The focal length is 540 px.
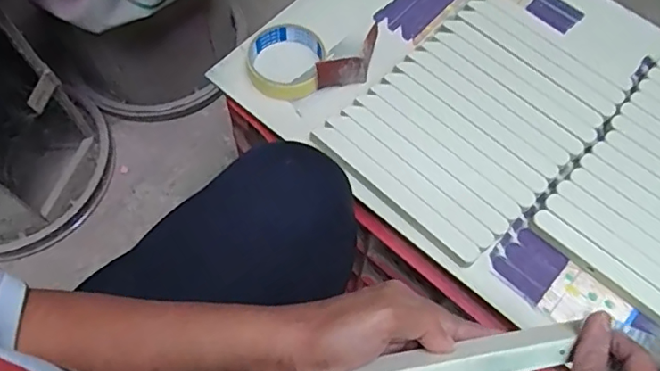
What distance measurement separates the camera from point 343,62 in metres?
0.538

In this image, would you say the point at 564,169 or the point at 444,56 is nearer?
the point at 564,169

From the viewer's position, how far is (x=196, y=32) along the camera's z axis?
0.803 m

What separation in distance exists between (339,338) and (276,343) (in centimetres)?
3.5

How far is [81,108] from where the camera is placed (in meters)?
0.862

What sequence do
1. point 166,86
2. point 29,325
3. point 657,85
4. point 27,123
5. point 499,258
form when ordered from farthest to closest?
point 166,86, point 27,123, point 657,85, point 499,258, point 29,325

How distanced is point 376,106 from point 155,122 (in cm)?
48.8

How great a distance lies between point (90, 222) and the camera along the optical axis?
2.669 feet

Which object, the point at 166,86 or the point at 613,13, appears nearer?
the point at 613,13

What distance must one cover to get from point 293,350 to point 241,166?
0.180m

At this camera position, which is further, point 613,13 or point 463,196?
point 613,13

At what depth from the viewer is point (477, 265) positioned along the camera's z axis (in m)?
0.488

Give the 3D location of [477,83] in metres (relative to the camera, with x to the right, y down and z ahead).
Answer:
(0.156, -0.108, 0.569)

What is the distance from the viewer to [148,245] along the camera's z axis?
0.425 meters

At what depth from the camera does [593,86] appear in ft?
1.854

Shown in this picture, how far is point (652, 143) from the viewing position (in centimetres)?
53.6

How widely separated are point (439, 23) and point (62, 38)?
2.034 ft

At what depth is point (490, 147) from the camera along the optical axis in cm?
53.8

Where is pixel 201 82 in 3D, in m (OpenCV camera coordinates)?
(-0.209, -0.167, 0.873)

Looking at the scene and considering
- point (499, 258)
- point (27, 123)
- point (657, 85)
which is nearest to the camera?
point (499, 258)

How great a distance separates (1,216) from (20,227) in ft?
0.138

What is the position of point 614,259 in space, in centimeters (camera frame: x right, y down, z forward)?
(26.0, 6.8, 49.2)

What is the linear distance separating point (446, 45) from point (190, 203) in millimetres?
330
